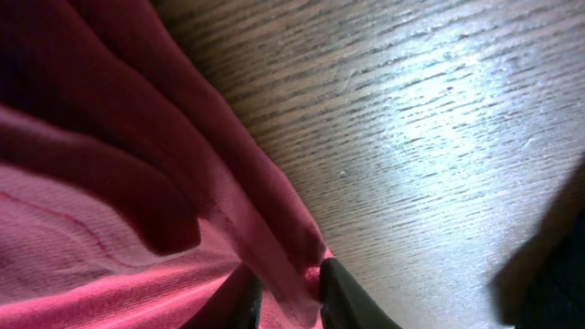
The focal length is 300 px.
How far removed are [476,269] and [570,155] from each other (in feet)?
0.188

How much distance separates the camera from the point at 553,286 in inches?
4.25

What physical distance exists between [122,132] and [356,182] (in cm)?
5.5

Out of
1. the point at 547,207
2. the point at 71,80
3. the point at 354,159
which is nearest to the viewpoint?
the point at 71,80

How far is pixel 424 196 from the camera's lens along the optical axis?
85 mm

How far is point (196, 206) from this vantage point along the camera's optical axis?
6.7 cm

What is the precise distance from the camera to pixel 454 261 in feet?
0.363

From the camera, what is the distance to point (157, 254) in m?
0.063

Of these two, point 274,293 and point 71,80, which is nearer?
point 71,80

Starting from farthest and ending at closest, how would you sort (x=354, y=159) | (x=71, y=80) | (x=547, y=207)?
(x=547, y=207) > (x=354, y=159) > (x=71, y=80)

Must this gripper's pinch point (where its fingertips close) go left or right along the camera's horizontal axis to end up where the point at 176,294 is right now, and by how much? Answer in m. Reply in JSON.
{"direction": "left", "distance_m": 0.038}

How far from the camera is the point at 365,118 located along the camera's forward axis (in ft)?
0.216

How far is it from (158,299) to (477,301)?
0.138m

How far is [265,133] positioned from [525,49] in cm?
5.5

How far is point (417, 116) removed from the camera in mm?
67

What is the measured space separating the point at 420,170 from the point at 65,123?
0.262 ft

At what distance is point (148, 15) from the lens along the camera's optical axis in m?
0.048

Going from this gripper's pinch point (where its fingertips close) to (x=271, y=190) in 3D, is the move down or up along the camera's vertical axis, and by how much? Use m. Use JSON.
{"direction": "up", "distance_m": 0.028}

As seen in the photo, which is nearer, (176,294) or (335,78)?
(335,78)

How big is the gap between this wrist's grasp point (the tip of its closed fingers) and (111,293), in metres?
0.058

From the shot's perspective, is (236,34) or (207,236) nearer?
(236,34)

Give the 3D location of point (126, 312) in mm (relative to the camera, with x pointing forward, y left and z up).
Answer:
(103, 57, -52)

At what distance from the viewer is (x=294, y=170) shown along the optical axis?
0.243ft

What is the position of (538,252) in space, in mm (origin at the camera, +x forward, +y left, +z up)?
(111, -94, -34)

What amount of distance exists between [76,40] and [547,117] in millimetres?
99

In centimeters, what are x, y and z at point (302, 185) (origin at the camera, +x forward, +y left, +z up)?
(7.8, -0.3, -0.6)

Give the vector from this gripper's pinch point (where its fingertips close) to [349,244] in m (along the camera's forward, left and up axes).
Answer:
(0.002, -0.020, 0.008)
